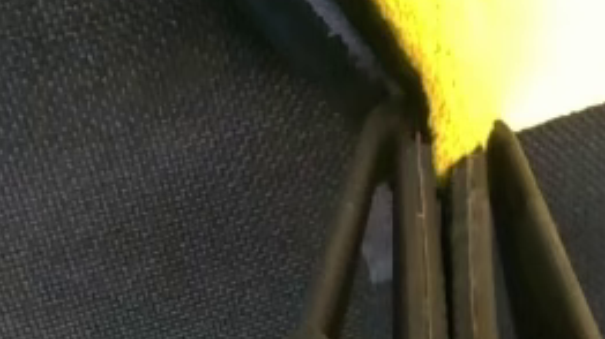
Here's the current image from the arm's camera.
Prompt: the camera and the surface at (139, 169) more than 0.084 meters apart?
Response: yes

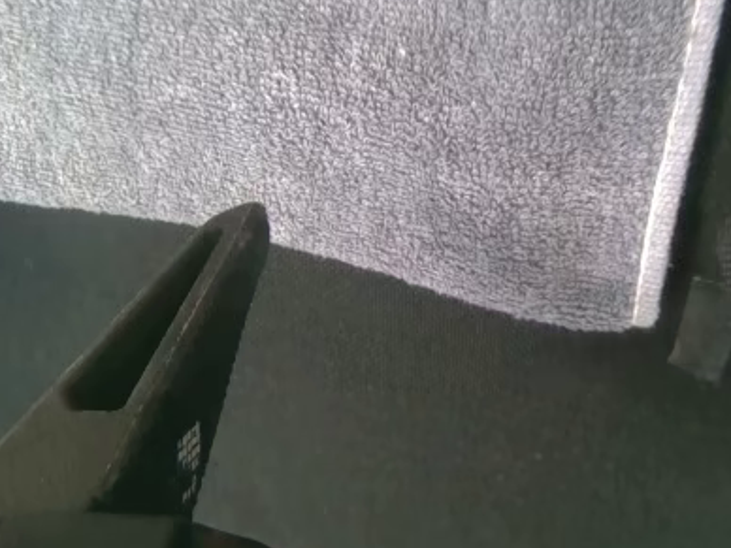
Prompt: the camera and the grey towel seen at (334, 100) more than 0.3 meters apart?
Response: no

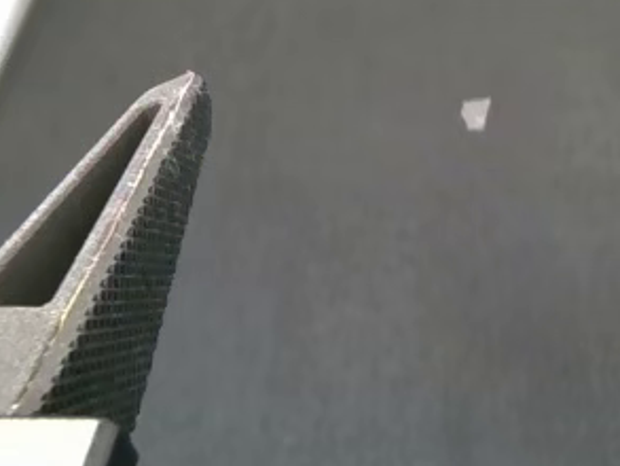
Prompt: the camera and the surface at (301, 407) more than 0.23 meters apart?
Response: yes

